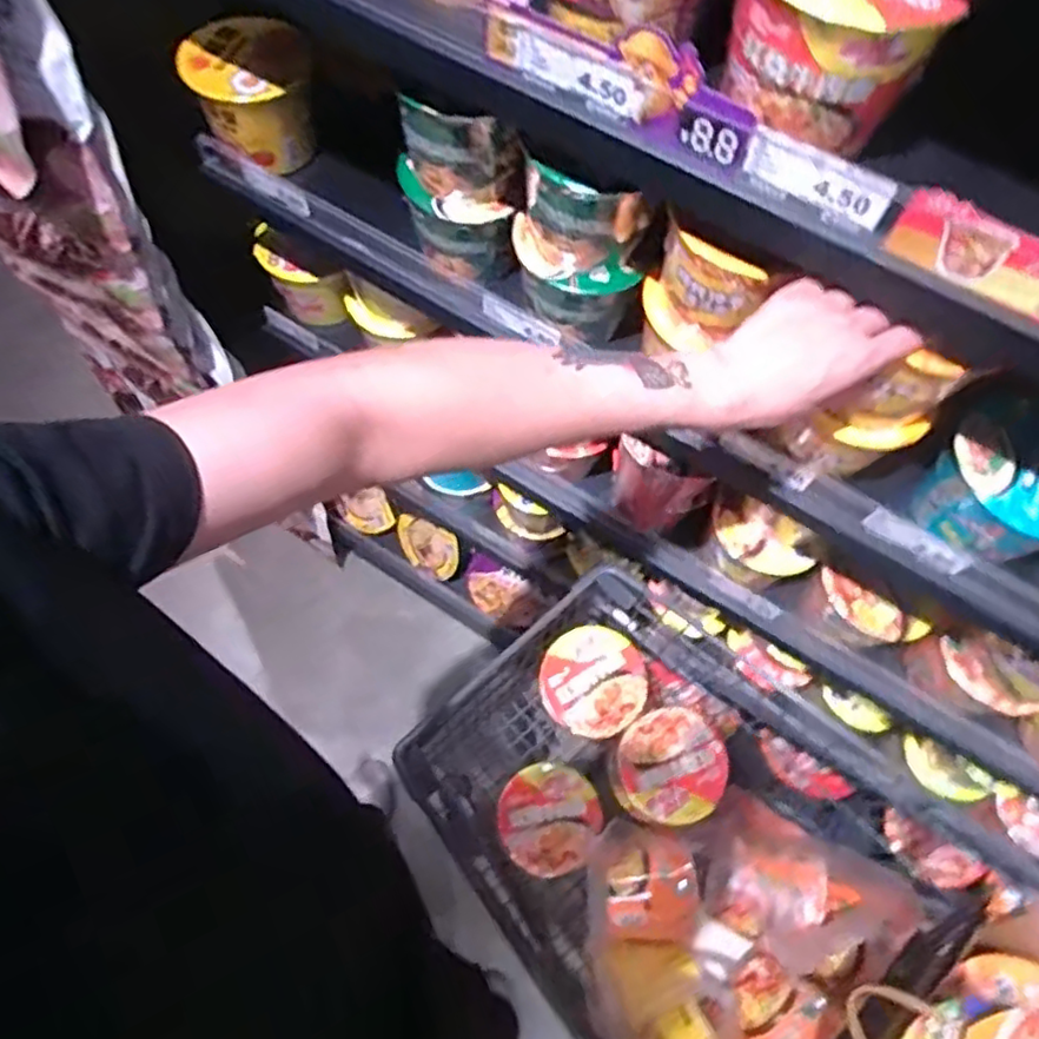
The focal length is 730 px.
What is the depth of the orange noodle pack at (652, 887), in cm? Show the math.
Edges: (651, 833), (651, 942)
Actual size: about 13.4 cm
Size in the image = 942 - 833 = 109 px
Distance from the camera = focal length * actual size / size in the image = 730 * 13.4 / 109 = 89.7 cm
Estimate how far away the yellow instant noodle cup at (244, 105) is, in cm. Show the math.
Edges: (264, 16), (265, 171)
Actual size: about 16.9 cm
Size in the image = sqrt((265 - 264)^2 + (171 - 16)^2) = 155 px
Distance from the camera = focal length * actual size / size in the image = 730 * 16.9 / 155 = 79.6 cm
